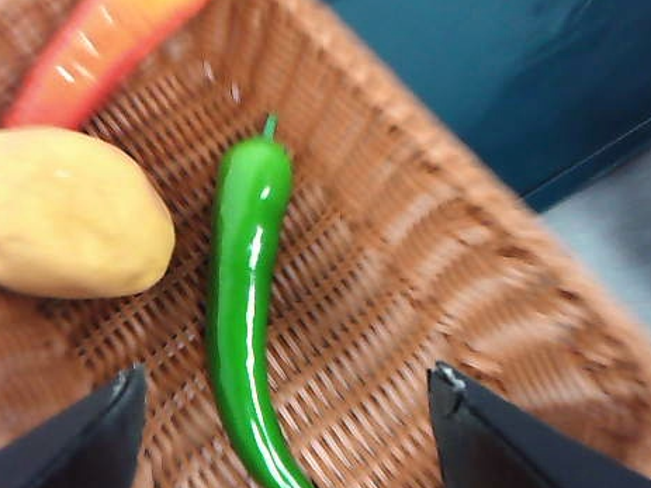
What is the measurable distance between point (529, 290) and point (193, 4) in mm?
171

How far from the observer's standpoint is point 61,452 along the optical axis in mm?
91

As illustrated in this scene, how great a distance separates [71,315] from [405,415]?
0.467 feet

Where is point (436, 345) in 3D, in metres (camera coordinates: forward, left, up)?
(0.267, -0.046, -0.042)

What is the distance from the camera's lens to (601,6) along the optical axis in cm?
34.1

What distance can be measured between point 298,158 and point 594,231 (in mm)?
138

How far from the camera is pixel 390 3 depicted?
0.34 metres

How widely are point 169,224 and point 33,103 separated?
0.08 m

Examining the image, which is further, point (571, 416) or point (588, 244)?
point (588, 244)

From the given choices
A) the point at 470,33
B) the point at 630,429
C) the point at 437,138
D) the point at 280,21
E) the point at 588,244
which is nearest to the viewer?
the point at 630,429

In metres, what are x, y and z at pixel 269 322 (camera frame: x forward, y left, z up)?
(0.264, 0.023, -0.033)

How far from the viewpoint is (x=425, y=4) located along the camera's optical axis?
1.102 feet

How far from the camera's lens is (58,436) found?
0.312 ft

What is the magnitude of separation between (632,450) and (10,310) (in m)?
0.23

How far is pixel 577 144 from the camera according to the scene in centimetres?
31.1

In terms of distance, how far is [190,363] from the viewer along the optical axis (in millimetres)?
257

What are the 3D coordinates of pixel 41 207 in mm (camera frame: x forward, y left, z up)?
(213, 97, 12)

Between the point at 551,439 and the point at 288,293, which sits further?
the point at 288,293

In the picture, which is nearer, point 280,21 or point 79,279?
point 79,279

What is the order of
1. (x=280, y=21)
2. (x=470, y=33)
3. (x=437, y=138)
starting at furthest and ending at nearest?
(x=470, y=33), (x=280, y=21), (x=437, y=138)

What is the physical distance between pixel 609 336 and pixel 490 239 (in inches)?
2.01

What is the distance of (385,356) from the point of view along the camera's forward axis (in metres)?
0.26

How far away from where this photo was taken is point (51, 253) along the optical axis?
0.702 feet
